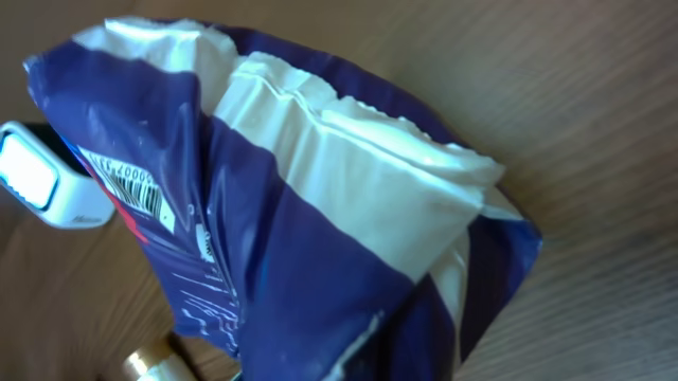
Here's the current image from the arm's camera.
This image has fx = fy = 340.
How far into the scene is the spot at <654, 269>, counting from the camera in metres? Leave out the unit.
0.177
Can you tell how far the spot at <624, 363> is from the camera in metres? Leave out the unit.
0.186
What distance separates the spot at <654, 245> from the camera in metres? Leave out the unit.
0.176
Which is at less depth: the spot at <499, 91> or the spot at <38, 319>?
spot at <499, 91>
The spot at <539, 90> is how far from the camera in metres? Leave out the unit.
0.197
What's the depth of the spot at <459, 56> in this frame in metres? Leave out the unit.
0.218
